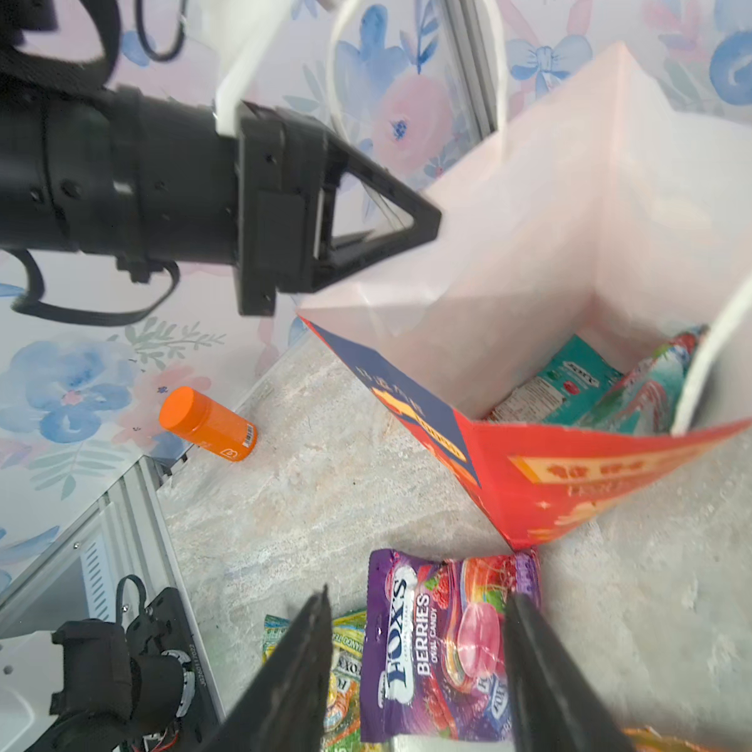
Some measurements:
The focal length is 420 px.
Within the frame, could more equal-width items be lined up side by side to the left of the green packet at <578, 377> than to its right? yes
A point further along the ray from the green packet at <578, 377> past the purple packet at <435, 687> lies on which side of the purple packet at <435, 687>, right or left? left
